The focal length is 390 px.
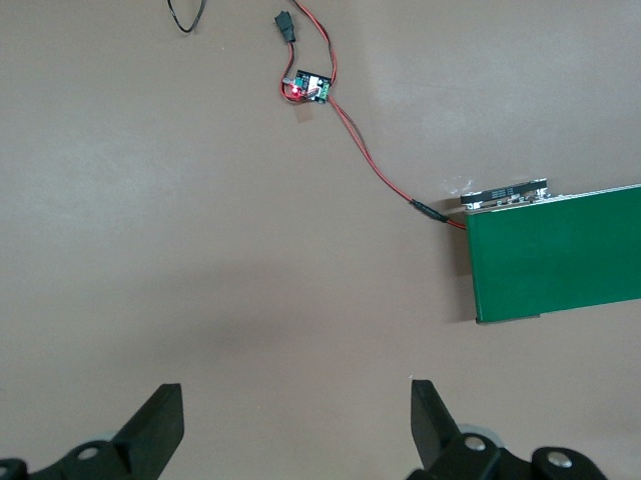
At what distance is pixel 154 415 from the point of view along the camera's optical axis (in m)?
0.125

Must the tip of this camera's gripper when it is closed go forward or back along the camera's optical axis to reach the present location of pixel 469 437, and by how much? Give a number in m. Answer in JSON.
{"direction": "back", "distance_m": 0.056}

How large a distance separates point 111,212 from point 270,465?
1.594 feet

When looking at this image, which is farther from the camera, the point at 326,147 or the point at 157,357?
the point at 157,357

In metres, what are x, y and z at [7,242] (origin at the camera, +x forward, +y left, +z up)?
(0.600, 0.493, 0.003)

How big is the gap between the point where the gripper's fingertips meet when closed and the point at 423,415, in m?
0.055

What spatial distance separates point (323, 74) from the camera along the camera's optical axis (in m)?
0.541

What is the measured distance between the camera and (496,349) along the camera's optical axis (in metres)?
0.599

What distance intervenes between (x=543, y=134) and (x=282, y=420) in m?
0.590

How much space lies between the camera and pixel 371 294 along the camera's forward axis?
592 millimetres

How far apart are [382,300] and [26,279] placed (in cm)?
56.1

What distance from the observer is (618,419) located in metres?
0.610

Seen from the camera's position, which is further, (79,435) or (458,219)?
(79,435)

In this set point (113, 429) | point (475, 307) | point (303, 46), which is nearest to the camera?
point (303, 46)

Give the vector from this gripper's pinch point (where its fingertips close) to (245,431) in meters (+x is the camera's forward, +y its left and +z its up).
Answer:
(0.476, 0.119, -0.249)

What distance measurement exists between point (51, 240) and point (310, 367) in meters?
0.451

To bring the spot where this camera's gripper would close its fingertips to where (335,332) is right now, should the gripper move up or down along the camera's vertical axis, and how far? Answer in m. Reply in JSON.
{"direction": "down", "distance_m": 0.075}

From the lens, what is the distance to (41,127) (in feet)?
1.864

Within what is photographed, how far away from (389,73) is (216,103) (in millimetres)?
247

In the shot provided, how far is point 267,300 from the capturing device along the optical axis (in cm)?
60.0

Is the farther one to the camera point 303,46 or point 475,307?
point 475,307

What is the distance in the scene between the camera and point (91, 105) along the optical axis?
560mm

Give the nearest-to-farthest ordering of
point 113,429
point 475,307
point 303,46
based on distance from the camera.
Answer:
point 303,46
point 475,307
point 113,429

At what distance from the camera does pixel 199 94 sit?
21.73 inches

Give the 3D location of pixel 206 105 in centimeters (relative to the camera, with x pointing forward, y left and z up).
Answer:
(55.4, 16.8, 19.9)

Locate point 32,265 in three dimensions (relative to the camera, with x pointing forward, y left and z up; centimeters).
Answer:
(60.5, 45.8, -3.3)

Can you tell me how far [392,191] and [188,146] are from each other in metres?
0.304
